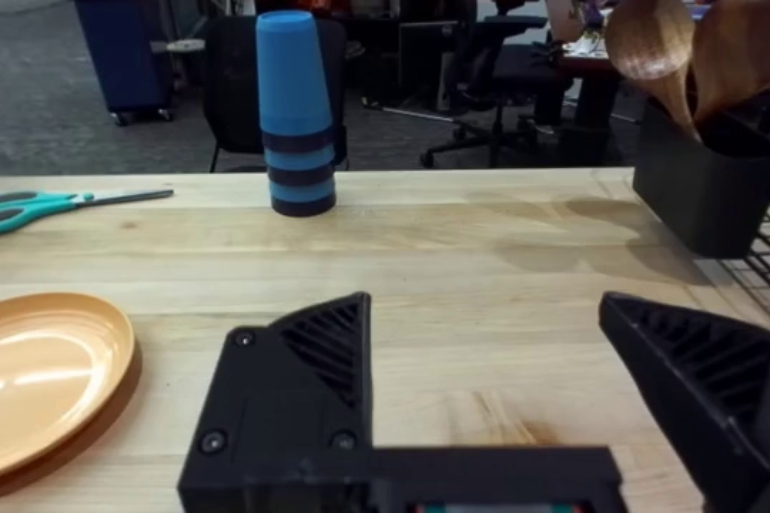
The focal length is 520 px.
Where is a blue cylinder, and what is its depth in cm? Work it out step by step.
Pixel: (297, 120)
Opposite edges: (261, 116), (329, 110)
Apparent size = sqrt((329 - 261)^2 + (116 - 110)^2) = 68 px
True size: about 7.0 cm
Distance = focal length * true size / apparent size = 520 * 7.0 / 68 = 53.5 cm
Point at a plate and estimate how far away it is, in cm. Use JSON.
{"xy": [24, 361], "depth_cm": 40.6}
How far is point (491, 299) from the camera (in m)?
0.461
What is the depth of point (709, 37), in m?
0.387
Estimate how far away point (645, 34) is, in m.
0.452
